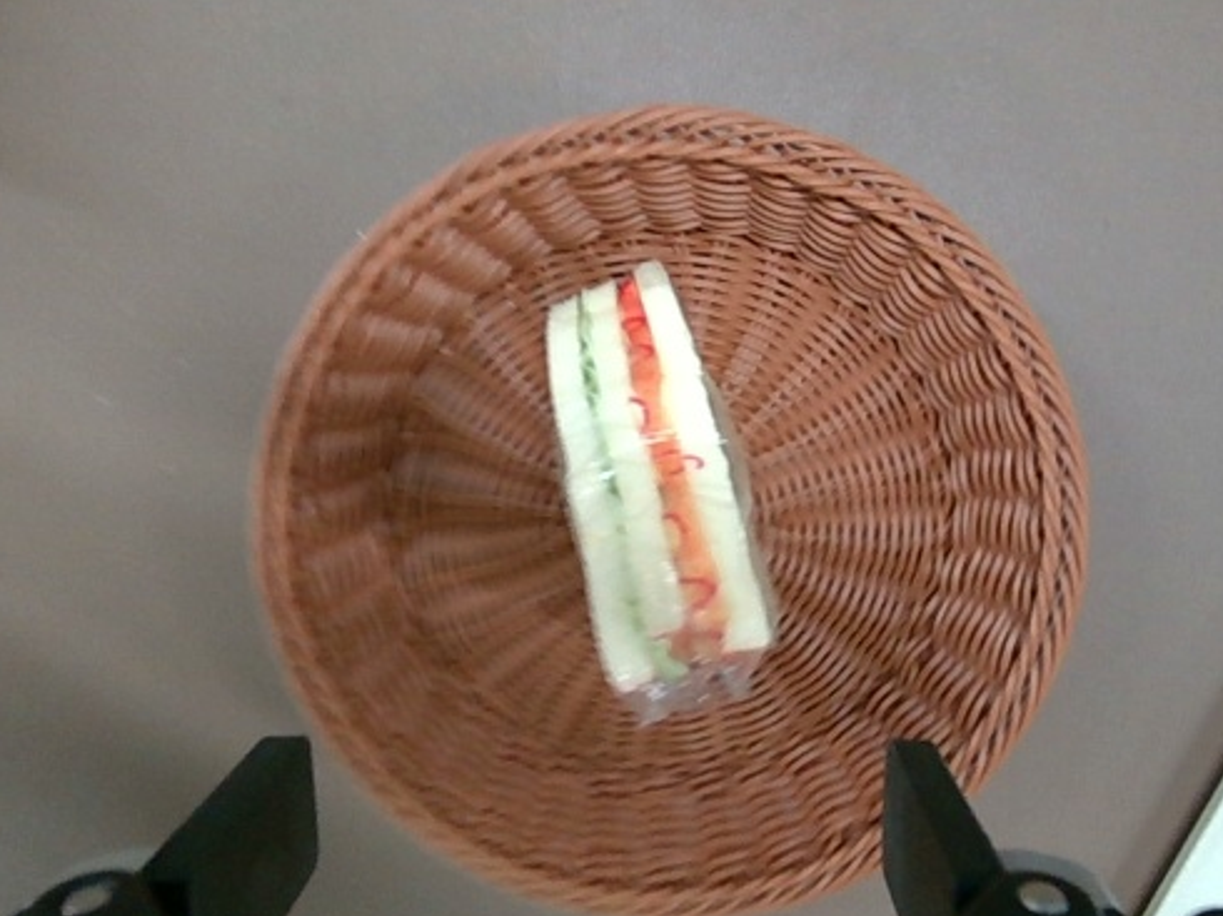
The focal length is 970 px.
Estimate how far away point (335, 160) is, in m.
0.371
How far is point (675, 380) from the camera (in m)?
0.297
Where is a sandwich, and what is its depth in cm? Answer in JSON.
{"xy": [655, 495], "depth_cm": 27.7}
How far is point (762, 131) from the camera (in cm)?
31.3
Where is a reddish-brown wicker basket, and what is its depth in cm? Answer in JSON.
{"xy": [922, 410], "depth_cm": 37.2}
